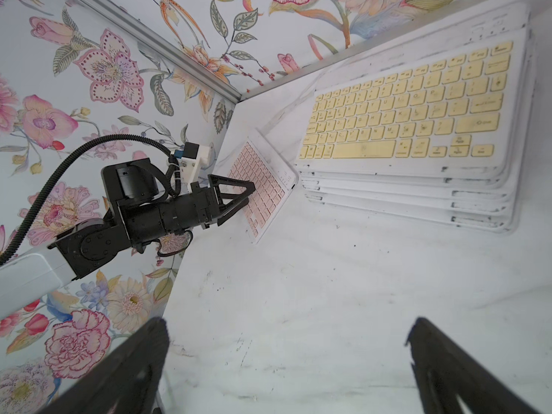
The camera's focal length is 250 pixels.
> i need the depth for pixel (427, 76)
0.247 m
> Checking: how far is pixel (512, 259) from my camera right now?
0.199 m
> How far from pixel (96, 3) is pixel (262, 168)?
0.529 m
